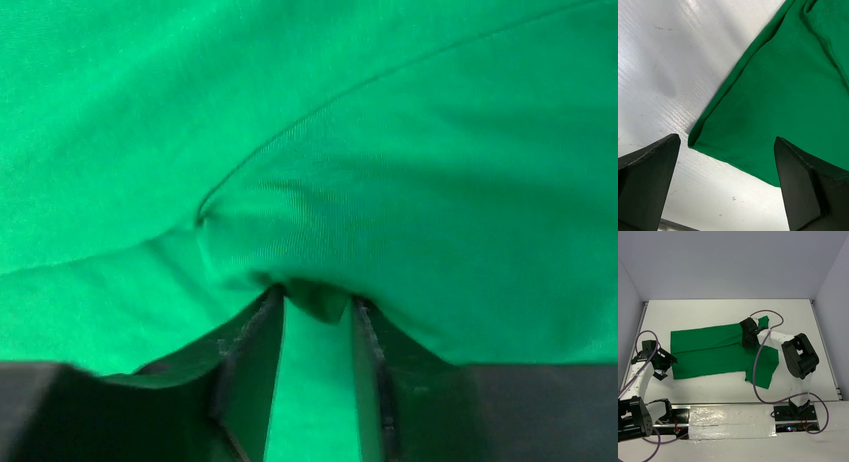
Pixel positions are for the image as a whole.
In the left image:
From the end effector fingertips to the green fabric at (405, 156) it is six centimetres.
